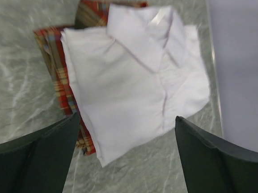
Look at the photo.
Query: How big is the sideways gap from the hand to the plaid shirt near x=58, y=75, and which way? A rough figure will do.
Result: left: 0.10 m
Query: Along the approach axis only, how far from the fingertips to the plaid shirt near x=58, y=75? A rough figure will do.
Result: around 0.10 m
